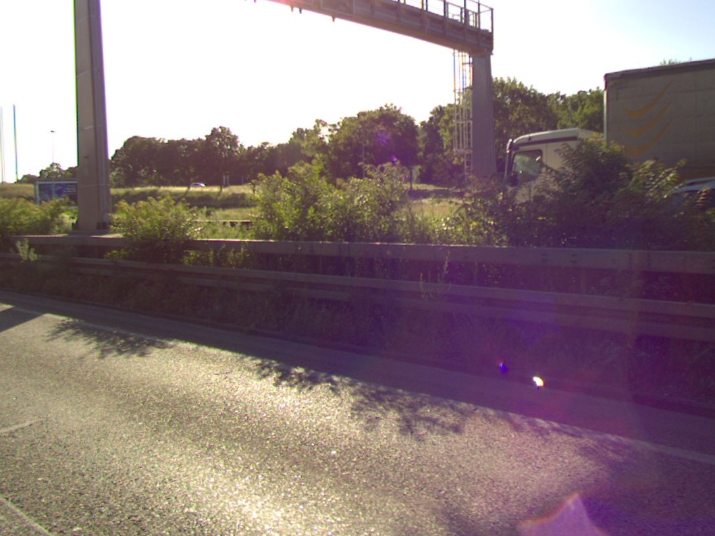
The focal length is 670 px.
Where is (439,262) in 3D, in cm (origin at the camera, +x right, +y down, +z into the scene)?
(100, -6, 799)

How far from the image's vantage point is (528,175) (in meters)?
8.00

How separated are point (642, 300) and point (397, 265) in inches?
131

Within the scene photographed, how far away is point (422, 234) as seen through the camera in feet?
27.5

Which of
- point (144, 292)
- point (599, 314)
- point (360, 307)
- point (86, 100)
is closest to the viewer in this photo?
point (599, 314)

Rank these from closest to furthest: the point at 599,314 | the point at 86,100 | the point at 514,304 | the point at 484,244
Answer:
the point at 599,314
the point at 514,304
the point at 484,244
the point at 86,100

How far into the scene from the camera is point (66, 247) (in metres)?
14.5

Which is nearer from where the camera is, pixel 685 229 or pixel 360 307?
pixel 685 229

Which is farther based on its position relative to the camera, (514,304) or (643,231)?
(514,304)

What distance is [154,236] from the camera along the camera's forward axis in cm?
1205

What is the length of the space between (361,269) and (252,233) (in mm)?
3770

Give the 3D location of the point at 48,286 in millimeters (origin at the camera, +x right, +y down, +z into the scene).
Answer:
(-6239, 331, 14479)

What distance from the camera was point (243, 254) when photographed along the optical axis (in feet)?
35.5

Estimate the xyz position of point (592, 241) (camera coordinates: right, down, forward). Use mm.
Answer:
(2465, -269, 6849)

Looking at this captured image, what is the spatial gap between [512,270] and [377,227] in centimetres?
225

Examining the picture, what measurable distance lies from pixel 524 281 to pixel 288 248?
3336 mm

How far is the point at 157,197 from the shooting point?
14.3m

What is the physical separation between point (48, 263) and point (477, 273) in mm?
11154

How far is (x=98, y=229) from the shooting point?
51.6ft

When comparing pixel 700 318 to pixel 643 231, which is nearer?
pixel 700 318

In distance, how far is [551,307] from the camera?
6.43 metres

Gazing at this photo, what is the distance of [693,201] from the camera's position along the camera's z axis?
6.06 meters

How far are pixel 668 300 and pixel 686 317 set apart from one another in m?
0.21
